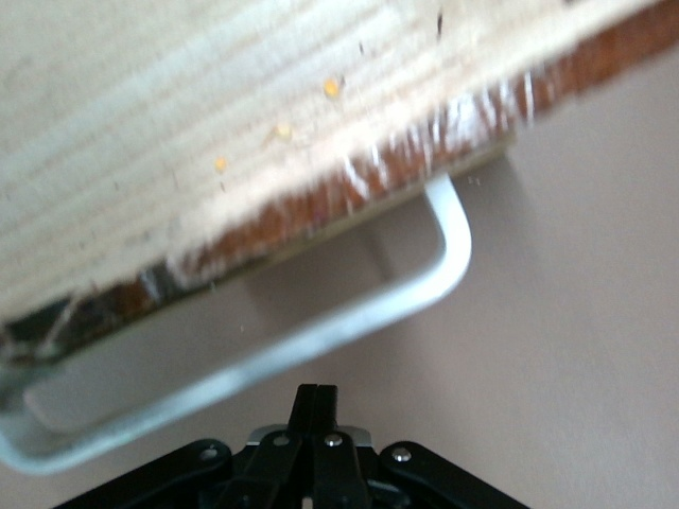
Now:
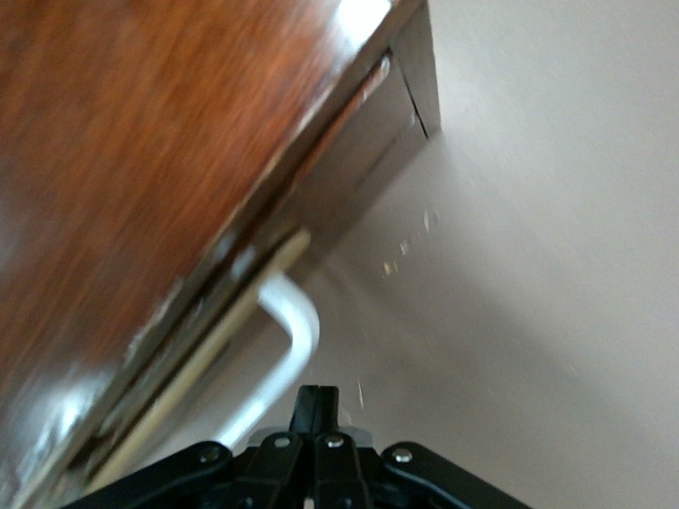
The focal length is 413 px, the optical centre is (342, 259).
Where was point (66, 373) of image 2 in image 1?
out of view
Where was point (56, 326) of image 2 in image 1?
out of view
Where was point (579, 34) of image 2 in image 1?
out of view
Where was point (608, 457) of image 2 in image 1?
[477, 290]
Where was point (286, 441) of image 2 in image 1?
on the gripper
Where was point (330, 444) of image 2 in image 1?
on the gripper
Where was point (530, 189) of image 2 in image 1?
out of view
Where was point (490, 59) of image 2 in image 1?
out of view
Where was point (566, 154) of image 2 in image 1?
out of view
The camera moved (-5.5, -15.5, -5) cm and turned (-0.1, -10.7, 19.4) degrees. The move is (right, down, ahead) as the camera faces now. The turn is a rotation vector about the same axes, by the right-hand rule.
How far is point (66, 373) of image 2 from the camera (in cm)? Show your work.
Same point in image 1: out of view, so can't triangulate
Estimated depth: about 10.9 cm
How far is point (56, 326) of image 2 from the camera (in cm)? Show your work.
Same point in image 1: out of view, so can't triangulate
Estimated depth: about 10.7 cm
